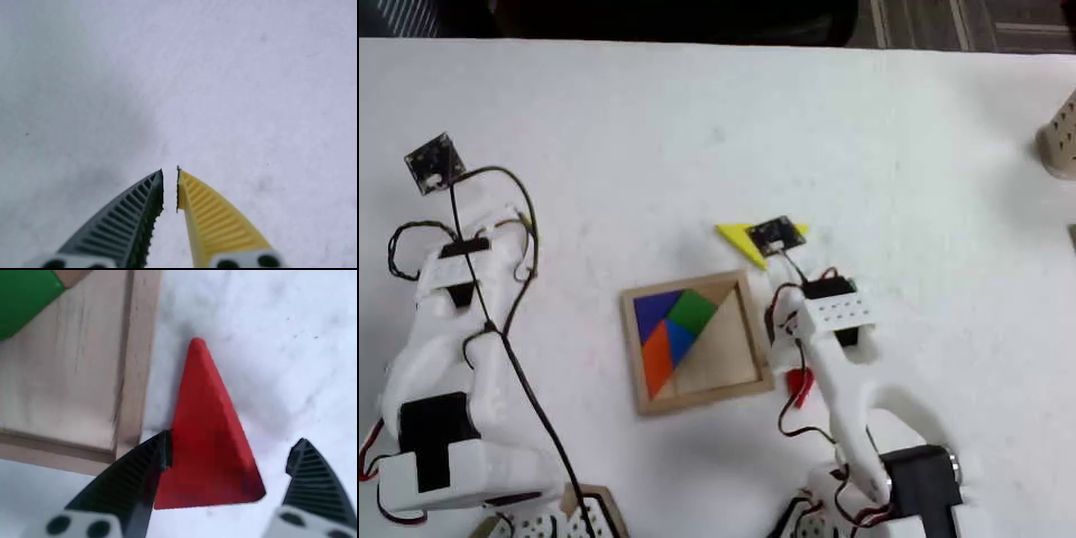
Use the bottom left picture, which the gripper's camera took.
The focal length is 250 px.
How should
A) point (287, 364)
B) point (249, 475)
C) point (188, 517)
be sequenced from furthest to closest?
point (188, 517), point (287, 364), point (249, 475)

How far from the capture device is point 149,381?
11.6 cm

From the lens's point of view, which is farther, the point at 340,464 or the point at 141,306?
the point at 340,464

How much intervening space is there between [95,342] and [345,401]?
11.6 centimetres

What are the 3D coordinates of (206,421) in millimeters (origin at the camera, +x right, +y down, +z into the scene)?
(9, 7, 102)

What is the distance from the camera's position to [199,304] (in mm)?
103

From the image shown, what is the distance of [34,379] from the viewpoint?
116mm

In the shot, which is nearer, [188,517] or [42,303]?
[42,303]

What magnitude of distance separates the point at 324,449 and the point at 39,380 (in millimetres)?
142

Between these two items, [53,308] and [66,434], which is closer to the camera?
[53,308]

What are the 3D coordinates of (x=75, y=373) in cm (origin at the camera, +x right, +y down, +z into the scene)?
(-4.9, -1.4, 11.5)

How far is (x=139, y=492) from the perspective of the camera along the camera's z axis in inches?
3.50

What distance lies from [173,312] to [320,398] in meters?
0.08

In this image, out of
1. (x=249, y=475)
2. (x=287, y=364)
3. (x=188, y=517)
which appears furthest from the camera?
(x=188, y=517)

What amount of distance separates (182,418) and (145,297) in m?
0.05

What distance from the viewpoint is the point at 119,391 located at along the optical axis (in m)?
0.12

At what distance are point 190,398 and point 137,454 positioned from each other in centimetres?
3.2

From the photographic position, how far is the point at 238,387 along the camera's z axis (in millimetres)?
116

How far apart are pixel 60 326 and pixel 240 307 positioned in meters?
0.08

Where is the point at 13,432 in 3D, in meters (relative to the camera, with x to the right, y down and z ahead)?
(-0.087, 0.015, 0.129)

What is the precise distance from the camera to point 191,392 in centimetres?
10.7

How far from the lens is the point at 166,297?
0.335ft

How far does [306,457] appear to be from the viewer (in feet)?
0.33
